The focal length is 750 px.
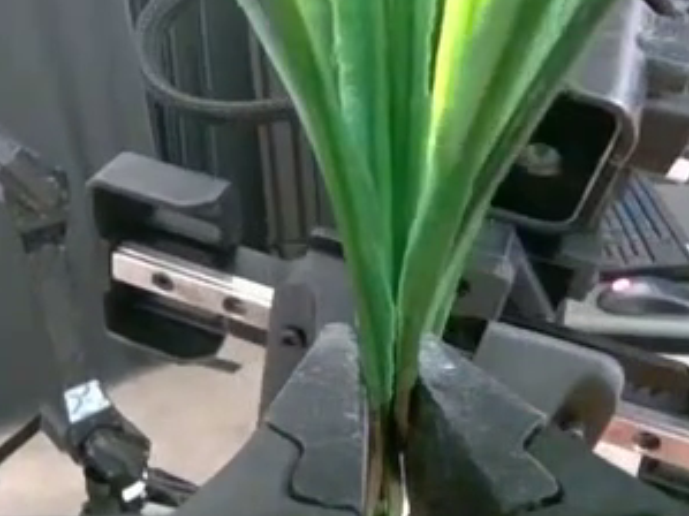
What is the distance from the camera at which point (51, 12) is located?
2076mm

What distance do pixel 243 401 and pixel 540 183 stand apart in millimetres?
2392

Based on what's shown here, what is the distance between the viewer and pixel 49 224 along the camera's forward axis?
59.3 centimetres

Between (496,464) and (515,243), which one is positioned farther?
(515,243)

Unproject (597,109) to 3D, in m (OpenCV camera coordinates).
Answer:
(0.055, -0.032, 0.163)

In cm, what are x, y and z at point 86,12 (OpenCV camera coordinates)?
(-76.6, -72.9, 215.3)

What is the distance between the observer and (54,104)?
2156 mm

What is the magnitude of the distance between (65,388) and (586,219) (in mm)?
624

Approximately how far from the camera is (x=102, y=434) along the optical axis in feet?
2.393

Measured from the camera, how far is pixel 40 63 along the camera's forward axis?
2.091 metres

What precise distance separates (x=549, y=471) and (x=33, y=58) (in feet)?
7.493

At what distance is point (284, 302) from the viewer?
6.66 inches

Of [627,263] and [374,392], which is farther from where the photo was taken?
[627,263]

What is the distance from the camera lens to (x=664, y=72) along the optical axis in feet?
0.562

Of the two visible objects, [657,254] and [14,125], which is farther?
[14,125]

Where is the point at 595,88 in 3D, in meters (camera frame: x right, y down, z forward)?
(0.054, -0.037, 0.161)

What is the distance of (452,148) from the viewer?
0.085 meters

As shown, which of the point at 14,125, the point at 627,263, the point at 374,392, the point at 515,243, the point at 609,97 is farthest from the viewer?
the point at 14,125

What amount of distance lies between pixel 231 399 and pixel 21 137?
1.072 meters

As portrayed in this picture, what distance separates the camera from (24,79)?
81.60 inches

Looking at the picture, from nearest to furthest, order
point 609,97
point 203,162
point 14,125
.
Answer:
point 609,97
point 14,125
point 203,162

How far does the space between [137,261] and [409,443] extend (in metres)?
0.118
